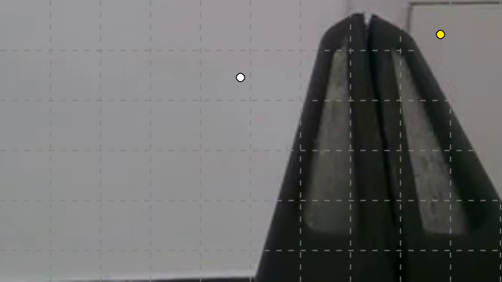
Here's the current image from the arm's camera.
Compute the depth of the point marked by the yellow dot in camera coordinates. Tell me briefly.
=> Close to 37.2cm.
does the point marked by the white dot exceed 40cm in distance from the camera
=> yes
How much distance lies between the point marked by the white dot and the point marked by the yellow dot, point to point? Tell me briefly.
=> approx 33.1cm
